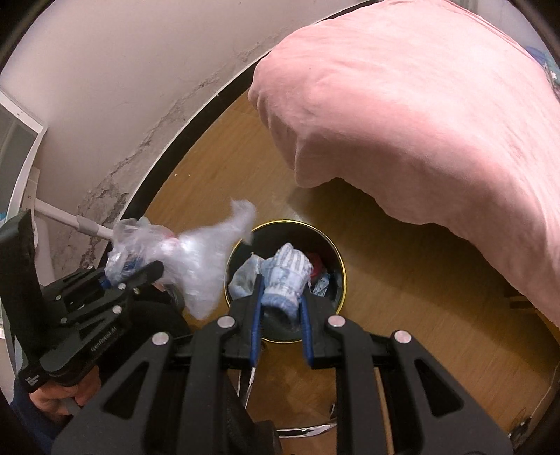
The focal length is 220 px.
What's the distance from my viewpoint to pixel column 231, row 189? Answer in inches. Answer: Around 30.1 inches.
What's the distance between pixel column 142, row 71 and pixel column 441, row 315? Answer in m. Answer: Around 1.293 meters.
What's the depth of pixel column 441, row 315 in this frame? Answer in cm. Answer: Around 46.4 centimeters.
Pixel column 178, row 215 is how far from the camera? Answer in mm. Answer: Around 801 millimeters.
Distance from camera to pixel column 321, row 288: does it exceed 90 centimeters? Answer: No.
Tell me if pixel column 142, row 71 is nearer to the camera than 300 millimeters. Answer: No.
